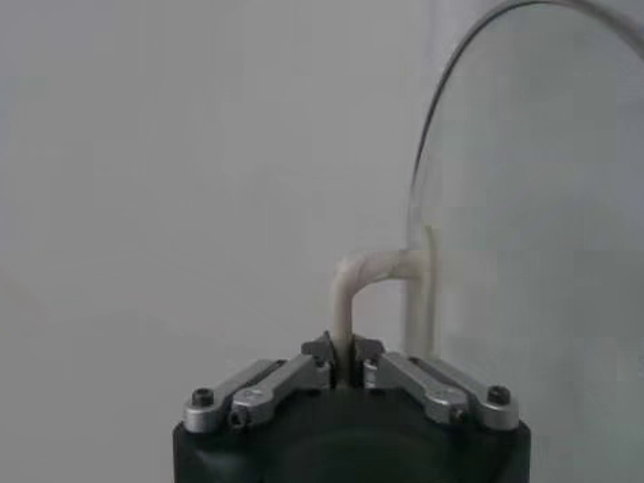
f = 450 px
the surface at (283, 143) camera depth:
0.508 m
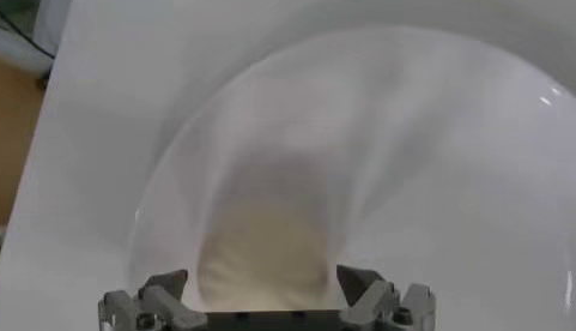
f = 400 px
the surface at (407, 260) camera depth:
0.260 m
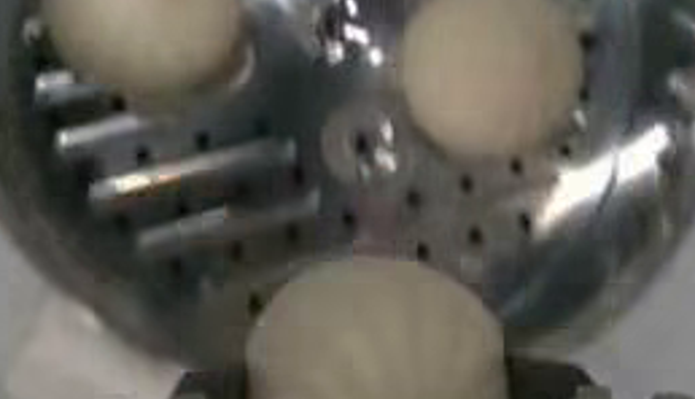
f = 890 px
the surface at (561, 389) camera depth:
0.215 m
